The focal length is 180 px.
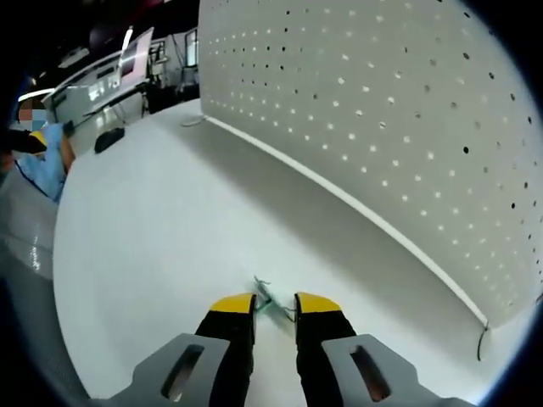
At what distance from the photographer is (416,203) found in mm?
136

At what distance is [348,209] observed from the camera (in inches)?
7.61

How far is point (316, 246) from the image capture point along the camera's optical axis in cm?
16.0

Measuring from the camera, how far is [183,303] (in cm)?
11.4

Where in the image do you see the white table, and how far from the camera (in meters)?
(143, 254), 0.135 meters

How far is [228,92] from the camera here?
9.84 inches

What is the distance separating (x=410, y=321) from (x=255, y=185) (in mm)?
223

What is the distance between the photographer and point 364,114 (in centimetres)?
13.3

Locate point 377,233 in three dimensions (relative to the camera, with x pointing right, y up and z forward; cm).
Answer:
(11.3, -2.6, 17.4)

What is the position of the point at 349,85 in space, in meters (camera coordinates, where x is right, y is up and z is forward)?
(0.069, 0.115, 0.125)

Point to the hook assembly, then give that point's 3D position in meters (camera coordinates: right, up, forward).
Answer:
[265, 297], at (-0.007, -0.066, 0.126)

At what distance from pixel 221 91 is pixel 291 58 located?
16.6 cm

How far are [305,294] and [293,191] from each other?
0.129m

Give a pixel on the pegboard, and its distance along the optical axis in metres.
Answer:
(407,110), 0.100 metres

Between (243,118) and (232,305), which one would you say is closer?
(232,305)

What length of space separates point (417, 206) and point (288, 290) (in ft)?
0.473

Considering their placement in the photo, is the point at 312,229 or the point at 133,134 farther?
the point at 133,134

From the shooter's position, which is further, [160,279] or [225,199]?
[225,199]

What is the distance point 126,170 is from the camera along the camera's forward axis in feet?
0.715

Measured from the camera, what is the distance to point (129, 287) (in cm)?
11.0
